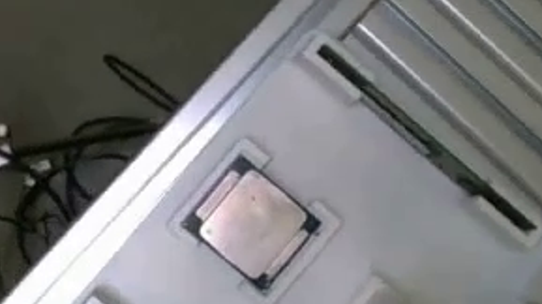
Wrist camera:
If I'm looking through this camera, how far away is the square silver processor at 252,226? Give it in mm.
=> 354 millimeters, roughly.
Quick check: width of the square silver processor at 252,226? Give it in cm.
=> Close to 5 centimeters.
